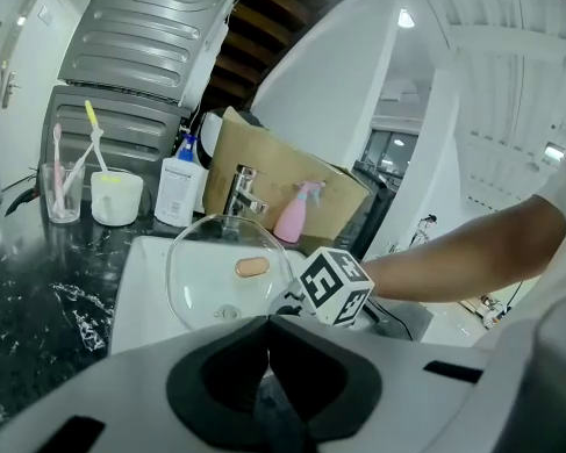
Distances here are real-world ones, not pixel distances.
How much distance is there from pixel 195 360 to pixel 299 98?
1.72 meters

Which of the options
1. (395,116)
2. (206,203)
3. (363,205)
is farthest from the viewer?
(395,116)

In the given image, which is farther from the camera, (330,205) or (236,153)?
(330,205)

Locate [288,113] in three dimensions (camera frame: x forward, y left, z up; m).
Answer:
(1.409, -0.069, 1.000)

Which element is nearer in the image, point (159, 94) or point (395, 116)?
point (159, 94)

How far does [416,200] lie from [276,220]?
1.40m

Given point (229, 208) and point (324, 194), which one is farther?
point (324, 194)

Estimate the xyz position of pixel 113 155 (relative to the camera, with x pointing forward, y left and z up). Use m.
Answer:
(0.419, 0.572, 0.256)

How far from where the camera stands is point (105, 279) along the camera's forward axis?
0.488 ft

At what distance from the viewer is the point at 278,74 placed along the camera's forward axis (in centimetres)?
167.2

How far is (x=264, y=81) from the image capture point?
5.838 feet

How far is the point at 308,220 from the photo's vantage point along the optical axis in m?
0.66

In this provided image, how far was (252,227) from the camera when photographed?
1.565 ft

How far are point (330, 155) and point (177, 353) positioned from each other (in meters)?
1.13

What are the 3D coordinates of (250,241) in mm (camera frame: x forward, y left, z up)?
(475, 89, -40)

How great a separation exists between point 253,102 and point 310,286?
2576 millimetres

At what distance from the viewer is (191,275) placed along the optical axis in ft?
1.06

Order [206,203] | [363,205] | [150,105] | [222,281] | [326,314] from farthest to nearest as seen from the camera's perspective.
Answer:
[363,205], [206,203], [150,105], [222,281], [326,314]

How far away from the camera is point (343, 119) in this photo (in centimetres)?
96.1

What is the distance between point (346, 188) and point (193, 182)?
54.5cm

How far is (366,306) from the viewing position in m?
0.36

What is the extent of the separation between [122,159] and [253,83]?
1.88 metres

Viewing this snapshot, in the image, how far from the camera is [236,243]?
1.433 feet
